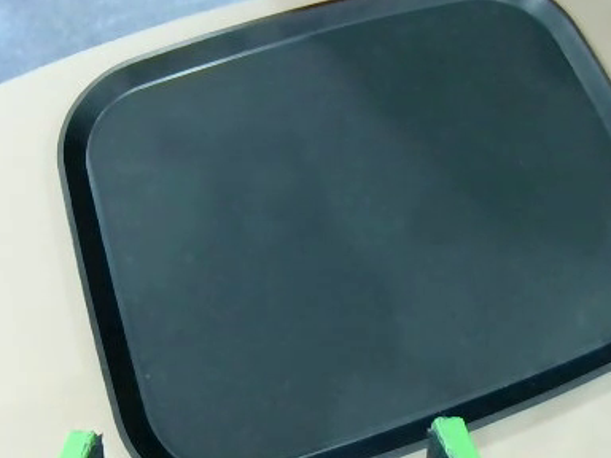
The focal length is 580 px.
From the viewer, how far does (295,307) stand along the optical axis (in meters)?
0.300

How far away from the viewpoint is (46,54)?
55.29 inches

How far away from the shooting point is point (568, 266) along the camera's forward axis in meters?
0.307

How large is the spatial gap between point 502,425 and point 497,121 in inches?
6.99

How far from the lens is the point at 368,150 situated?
33.0cm

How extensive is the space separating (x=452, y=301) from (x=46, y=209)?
0.242m

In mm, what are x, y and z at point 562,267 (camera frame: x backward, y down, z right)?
(-306, 20, 147)

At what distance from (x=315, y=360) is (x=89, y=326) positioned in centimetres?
12.7

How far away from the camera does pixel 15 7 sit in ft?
4.811

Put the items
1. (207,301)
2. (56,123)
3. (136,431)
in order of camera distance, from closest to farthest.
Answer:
(136,431), (207,301), (56,123)

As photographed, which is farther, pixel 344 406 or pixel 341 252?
pixel 341 252

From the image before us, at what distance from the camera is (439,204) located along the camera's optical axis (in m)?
0.319

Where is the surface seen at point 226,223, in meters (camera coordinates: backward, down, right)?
(-0.316, -0.003, -0.043)

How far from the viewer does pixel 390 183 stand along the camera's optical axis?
323mm

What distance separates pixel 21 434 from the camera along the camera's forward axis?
282 mm

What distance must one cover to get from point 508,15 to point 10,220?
13.90 inches

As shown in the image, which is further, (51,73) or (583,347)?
(51,73)

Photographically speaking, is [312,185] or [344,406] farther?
[312,185]

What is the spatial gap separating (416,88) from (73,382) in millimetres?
264

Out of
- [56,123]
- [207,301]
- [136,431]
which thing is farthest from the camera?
[56,123]

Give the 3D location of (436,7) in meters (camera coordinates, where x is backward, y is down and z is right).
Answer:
(-0.366, -0.151, 0.090)

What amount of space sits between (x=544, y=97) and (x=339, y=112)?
0.438 ft

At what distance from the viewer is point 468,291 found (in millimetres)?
302
